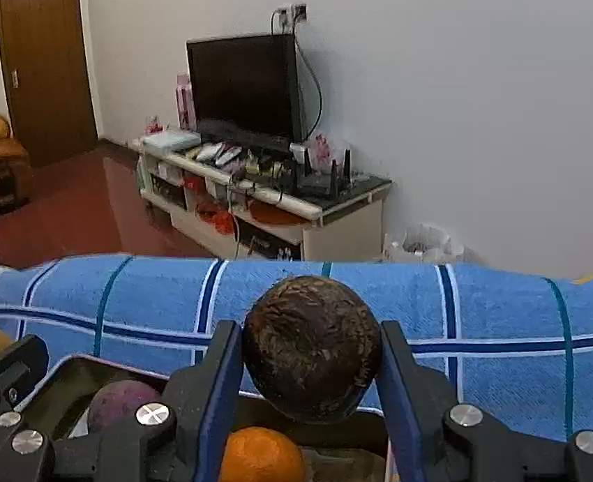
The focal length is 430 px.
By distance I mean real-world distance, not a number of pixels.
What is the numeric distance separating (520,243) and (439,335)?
116.2 cm

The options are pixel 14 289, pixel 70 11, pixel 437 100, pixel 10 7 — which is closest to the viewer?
pixel 14 289

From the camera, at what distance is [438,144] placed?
133.3cm

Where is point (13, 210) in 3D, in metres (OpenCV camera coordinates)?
(-2.096, -0.205, 2.675)

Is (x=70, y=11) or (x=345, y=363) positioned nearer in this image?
(x=345, y=363)

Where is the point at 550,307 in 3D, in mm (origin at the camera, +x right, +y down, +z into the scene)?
(162, 44, 239)

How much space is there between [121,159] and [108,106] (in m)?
0.552

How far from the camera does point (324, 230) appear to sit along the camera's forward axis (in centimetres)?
141.1

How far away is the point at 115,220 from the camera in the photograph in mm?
2444

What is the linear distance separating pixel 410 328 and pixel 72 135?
4.347 meters

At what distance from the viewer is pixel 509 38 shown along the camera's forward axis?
3.330 feet

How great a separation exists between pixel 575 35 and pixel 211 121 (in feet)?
5.411

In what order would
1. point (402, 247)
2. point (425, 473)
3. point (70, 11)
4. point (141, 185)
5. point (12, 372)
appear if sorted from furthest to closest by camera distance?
point (70, 11)
point (141, 185)
point (402, 247)
point (12, 372)
point (425, 473)

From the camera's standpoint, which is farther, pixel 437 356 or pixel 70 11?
pixel 70 11

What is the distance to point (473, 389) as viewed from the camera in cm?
22.9

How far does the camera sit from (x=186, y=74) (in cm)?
218.6

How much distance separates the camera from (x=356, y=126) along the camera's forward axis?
1.565 metres

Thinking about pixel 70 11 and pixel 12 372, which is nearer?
pixel 12 372

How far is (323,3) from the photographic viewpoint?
1458mm

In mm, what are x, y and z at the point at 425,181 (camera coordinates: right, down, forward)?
(446, -205, 1424)

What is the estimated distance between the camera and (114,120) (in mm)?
3564

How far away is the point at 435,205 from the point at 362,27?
683 mm
